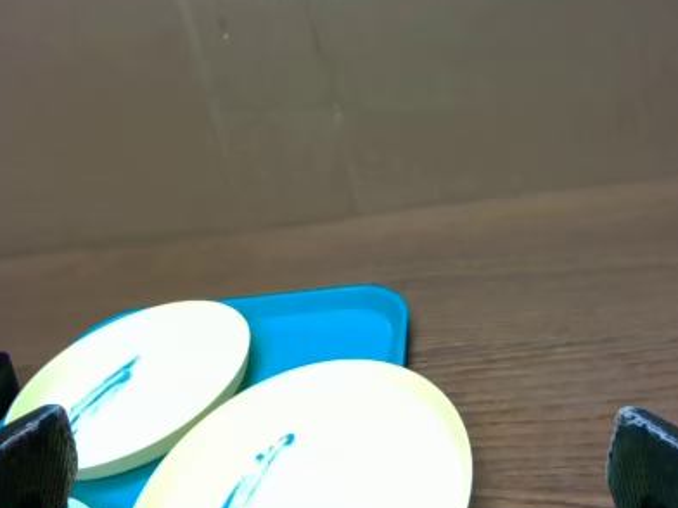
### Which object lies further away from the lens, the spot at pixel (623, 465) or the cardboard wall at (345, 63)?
The cardboard wall at (345, 63).

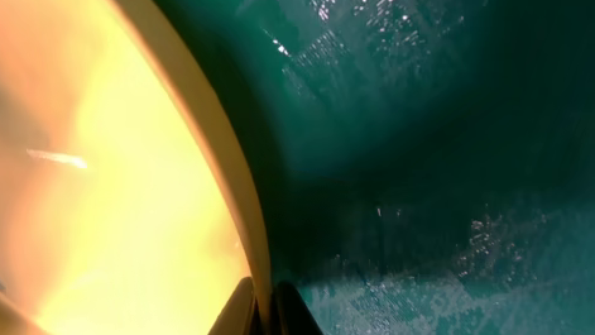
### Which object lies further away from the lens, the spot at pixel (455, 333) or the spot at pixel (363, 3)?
The spot at pixel (455, 333).

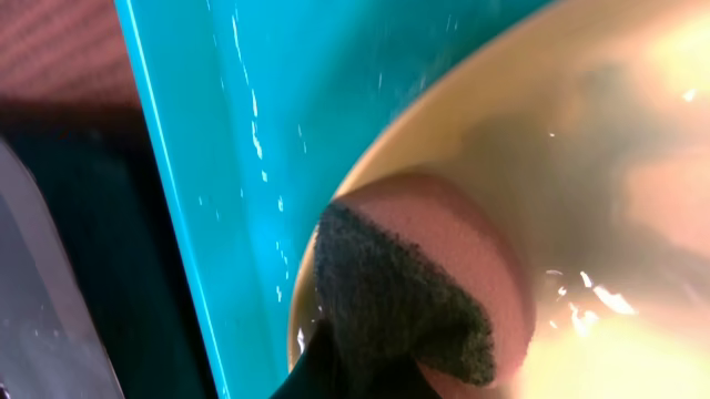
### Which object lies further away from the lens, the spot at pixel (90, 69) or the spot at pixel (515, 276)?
The spot at pixel (90, 69).

